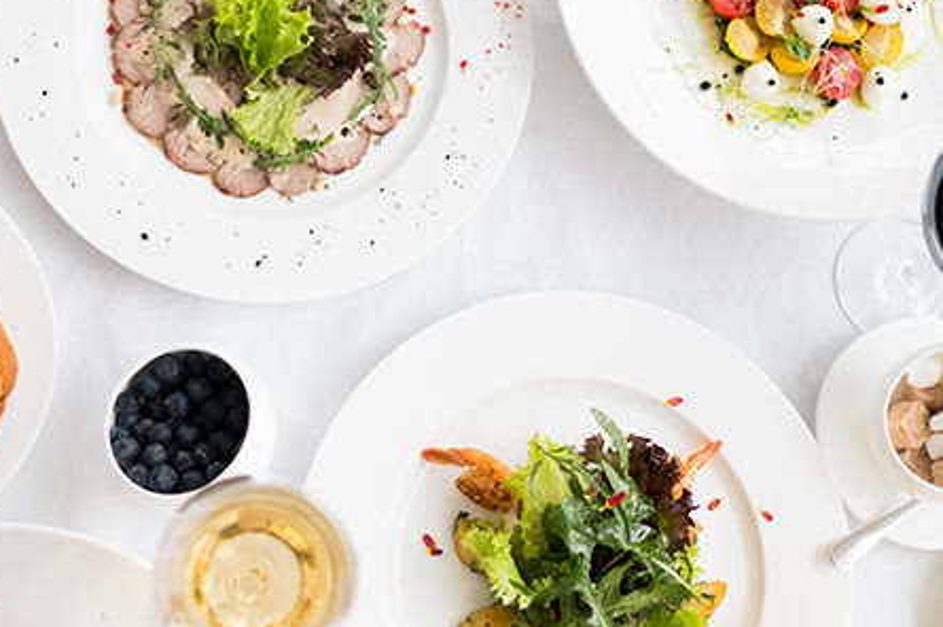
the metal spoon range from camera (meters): 0.730
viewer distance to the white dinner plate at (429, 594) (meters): 0.730
